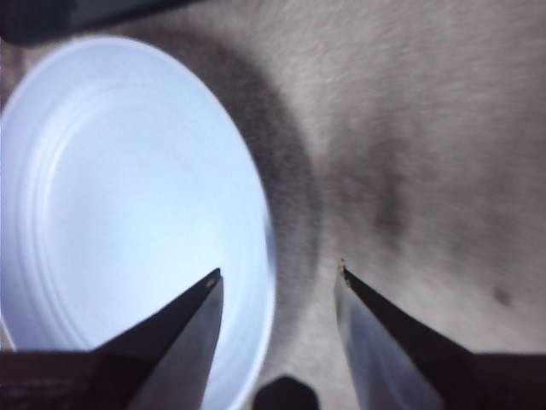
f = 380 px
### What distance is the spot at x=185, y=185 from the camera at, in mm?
188 mm or so.

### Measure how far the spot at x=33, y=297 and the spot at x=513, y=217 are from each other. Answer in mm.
Roughly 247 mm in a straight line.

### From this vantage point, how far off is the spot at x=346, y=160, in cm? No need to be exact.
It's 15 cm away.

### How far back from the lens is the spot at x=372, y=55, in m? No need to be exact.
The camera is 0.15 m from the spot at x=372, y=55.

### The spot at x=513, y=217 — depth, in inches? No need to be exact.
Approximately 5 in.

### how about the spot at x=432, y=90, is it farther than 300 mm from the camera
no

